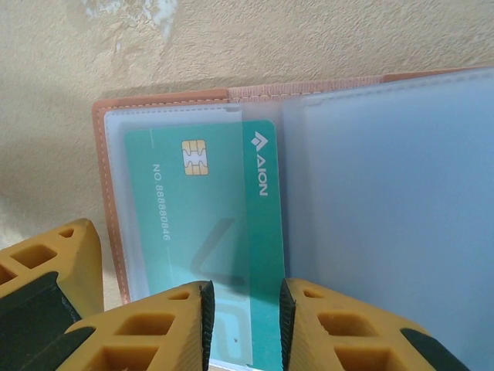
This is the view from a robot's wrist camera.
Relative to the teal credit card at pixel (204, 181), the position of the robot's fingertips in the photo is lower.
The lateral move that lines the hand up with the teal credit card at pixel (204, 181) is 1.4 cm to the left.
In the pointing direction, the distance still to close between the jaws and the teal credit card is 2.1 cm.
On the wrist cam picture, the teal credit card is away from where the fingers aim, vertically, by 2.8 cm up.
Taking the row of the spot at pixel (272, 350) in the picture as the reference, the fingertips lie above it.
